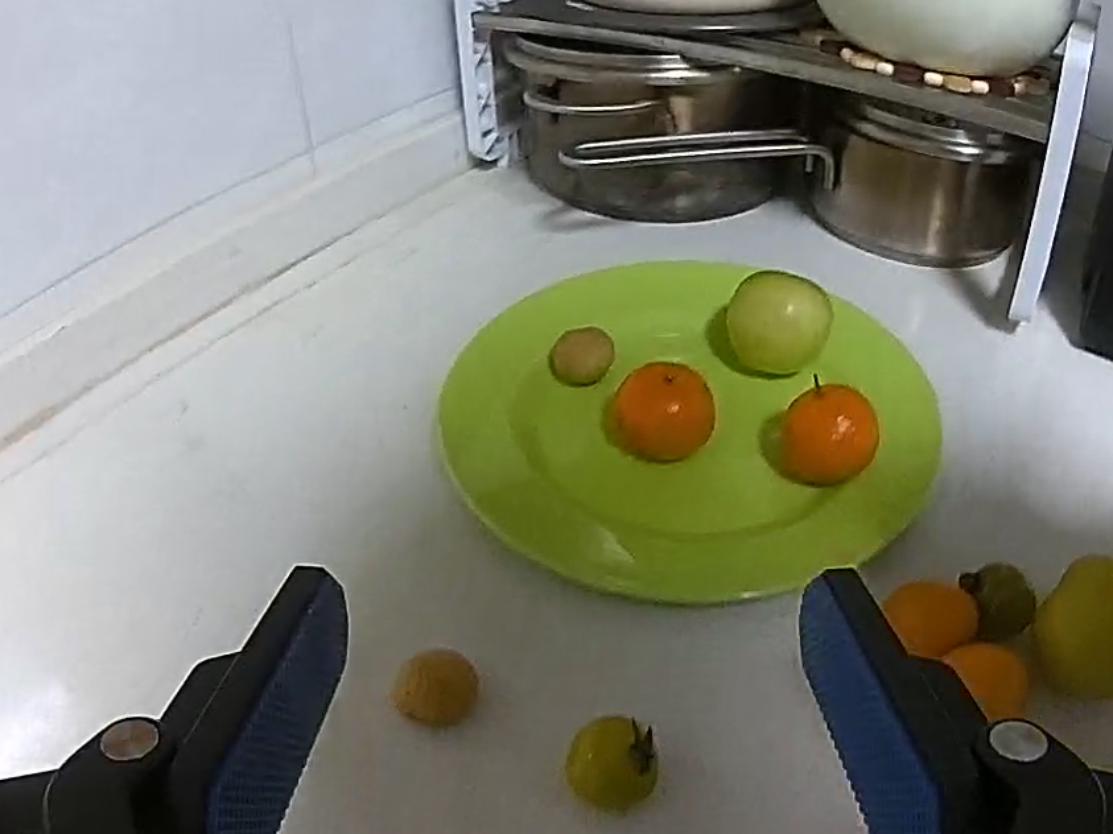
**Question:** An arm moving in from the image's left side grabs the first object it reaches horizontally. Which is it, the small yellow-green fruit seen at (610, 763) or the green apple?
1. the green apple 2. the small yellow-green fruit
**Answer:** 2.

**Question:** To slide the small yellow-green fruit seen at (610, 763) away from the green apple, which way should I push it, left or right, from the camera's view?
1. left 2. right
**Answer:** 1.

**Question:** If y counts upward from the bottom of the image, does max(y of the green apple, y of the small yellow-green fruit seen at (610, 763)) equal the y of the green apple?
1. yes 2. no
**Answer:** 1.

